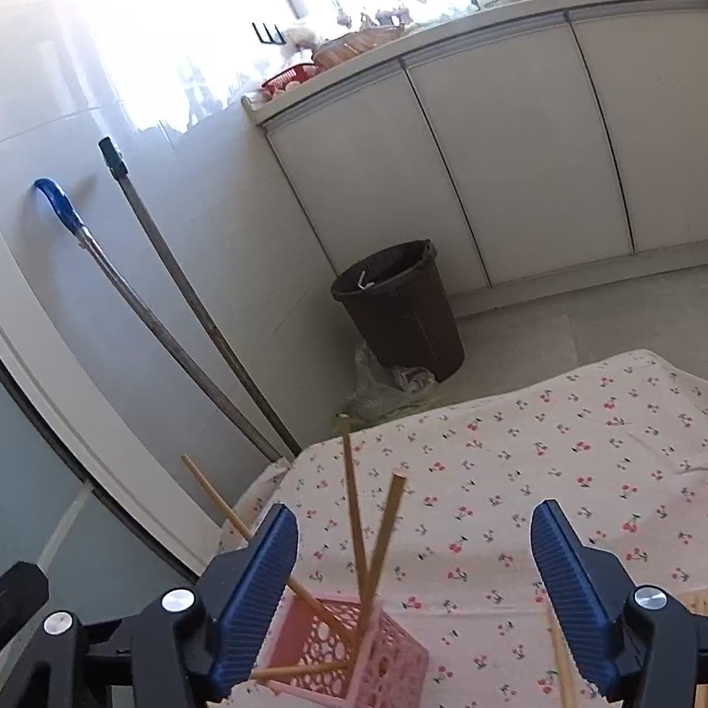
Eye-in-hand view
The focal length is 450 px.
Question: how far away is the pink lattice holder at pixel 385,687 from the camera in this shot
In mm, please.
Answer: About 252mm

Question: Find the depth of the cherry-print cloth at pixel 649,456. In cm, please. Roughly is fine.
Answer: About 37cm

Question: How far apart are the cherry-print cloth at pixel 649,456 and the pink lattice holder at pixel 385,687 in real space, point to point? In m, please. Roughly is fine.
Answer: About 0.30m

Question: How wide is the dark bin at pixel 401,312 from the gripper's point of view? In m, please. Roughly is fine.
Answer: About 0.22m

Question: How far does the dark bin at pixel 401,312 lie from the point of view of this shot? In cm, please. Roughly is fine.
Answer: About 95cm

